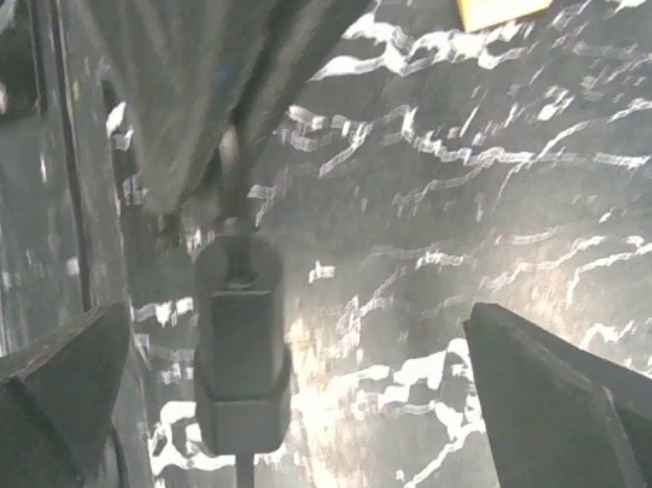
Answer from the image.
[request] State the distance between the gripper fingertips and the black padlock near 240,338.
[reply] 2.0 centimeters
